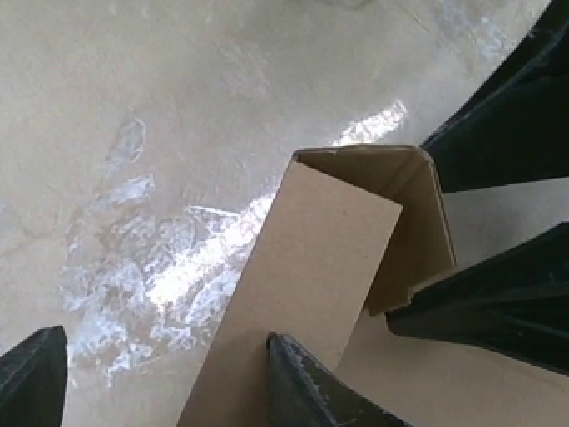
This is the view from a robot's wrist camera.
Centering the tool tip on the cardboard at (353, 233) calls for a sideways translation of 4.5 cm to the right.
Moving straight along its axis, the tool tip reaches the level of the cardboard at (353, 233) after 2.3 cm.
